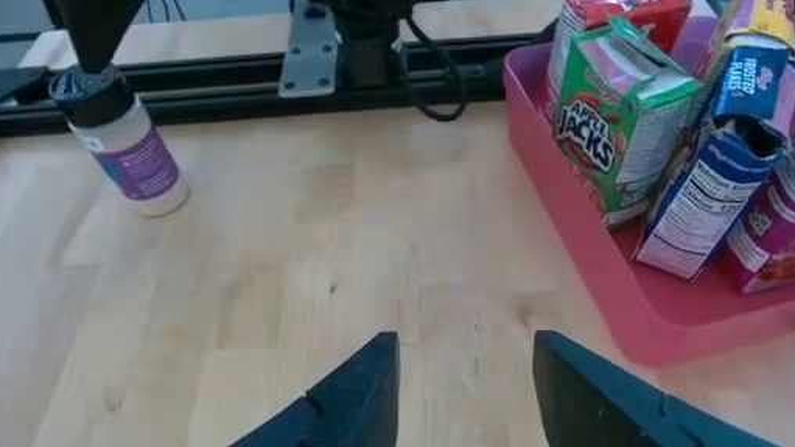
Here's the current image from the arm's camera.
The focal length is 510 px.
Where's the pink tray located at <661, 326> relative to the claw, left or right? right
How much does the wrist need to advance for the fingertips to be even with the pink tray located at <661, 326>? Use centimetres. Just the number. 13.0
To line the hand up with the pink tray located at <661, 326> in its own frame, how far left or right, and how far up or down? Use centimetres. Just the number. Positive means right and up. [11.3, -6.2]
